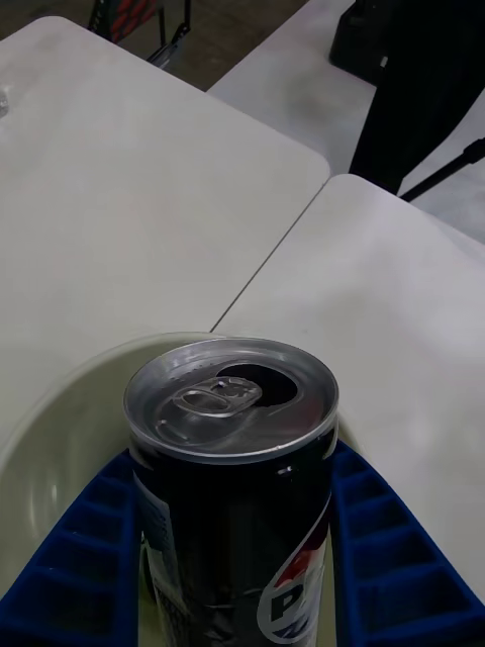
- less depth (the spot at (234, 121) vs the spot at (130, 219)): the spot at (130, 219)
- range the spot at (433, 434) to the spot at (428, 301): 177 millimeters
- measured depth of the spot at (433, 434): 459 millimeters
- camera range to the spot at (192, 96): 657 millimeters
